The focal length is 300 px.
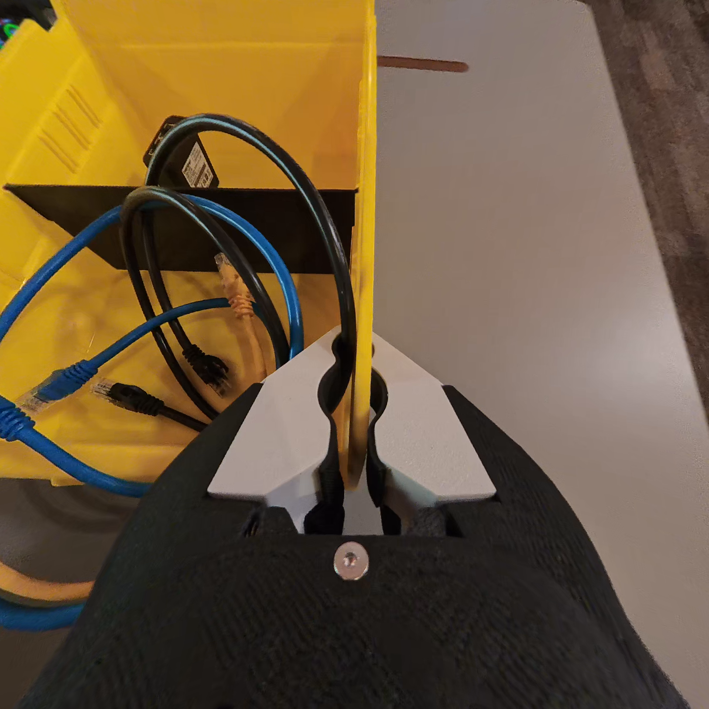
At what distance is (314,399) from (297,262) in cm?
14.9

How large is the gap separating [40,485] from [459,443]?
0.250 meters

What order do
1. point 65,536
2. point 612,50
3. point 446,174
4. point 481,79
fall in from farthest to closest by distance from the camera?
point 612,50 > point 481,79 > point 446,174 > point 65,536

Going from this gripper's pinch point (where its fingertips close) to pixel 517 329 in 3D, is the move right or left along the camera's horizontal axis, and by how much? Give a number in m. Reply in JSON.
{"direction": "right", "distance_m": 0.120}

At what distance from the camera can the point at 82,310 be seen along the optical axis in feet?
0.662

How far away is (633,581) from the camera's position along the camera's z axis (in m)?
0.163

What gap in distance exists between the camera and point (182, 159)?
0.661ft

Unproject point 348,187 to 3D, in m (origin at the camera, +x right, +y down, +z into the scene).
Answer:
(-0.005, -0.145, 0.258)

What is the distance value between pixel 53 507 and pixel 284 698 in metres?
0.226

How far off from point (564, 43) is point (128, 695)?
582 millimetres

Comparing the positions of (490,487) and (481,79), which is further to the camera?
(481,79)

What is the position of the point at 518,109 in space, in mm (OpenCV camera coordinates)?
(170, -254, 307)

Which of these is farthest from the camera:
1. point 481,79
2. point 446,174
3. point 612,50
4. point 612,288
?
point 612,50

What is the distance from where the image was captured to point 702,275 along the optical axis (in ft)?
3.456

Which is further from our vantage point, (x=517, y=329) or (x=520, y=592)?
(x=517, y=329)

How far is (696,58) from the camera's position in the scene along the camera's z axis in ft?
4.946

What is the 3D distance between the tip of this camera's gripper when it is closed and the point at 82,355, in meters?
0.191

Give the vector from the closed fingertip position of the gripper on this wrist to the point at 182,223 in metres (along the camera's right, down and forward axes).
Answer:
(-0.106, -0.068, 0.031)

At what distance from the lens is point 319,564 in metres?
0.050

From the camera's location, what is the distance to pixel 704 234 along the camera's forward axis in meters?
1.116

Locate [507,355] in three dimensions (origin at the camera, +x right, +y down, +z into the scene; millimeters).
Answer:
(109, 0, 212)

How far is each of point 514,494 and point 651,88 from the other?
7.680 feet

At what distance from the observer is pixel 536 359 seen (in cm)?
21.0

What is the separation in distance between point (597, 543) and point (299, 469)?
0.199 meters

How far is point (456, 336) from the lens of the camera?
217 mm

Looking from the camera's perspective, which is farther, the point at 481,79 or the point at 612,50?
the point at 612,50

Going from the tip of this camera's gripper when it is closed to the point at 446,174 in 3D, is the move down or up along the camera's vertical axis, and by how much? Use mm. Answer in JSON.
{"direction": "up", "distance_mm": 153}
